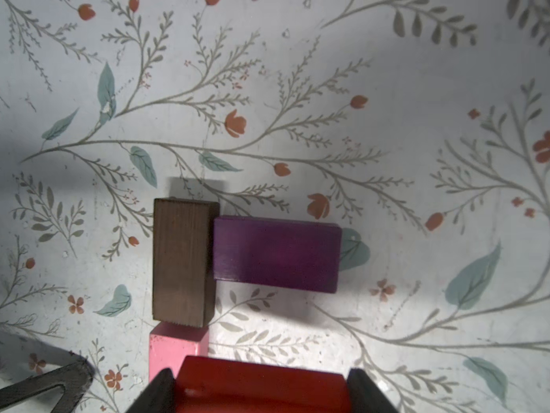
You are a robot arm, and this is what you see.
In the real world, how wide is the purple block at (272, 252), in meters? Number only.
0.029

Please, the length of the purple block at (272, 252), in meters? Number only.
0.058

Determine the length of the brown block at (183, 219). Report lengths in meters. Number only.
0.059

